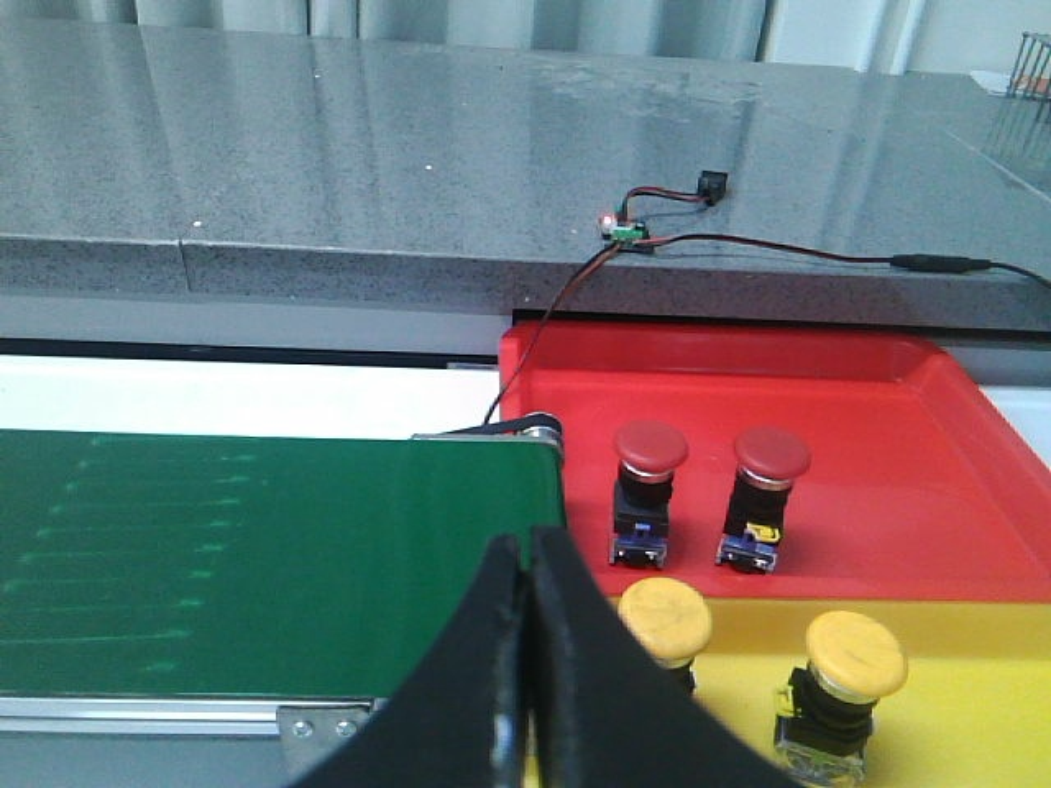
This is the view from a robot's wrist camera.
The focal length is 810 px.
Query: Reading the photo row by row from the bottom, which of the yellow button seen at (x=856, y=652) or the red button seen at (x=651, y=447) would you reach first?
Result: the yellow button
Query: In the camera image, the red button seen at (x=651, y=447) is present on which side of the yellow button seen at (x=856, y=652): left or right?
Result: left
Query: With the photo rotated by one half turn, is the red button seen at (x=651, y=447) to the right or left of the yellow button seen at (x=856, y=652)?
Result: right
